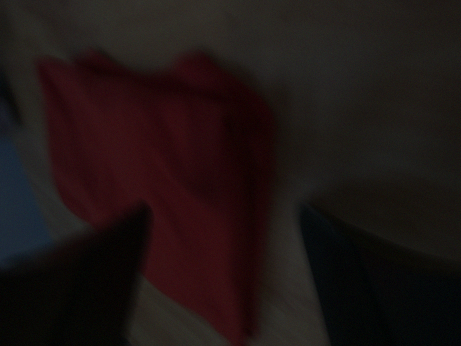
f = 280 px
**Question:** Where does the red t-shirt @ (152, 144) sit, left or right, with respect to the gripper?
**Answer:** Left

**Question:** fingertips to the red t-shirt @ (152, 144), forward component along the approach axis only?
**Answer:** Approximately 3.8 cm

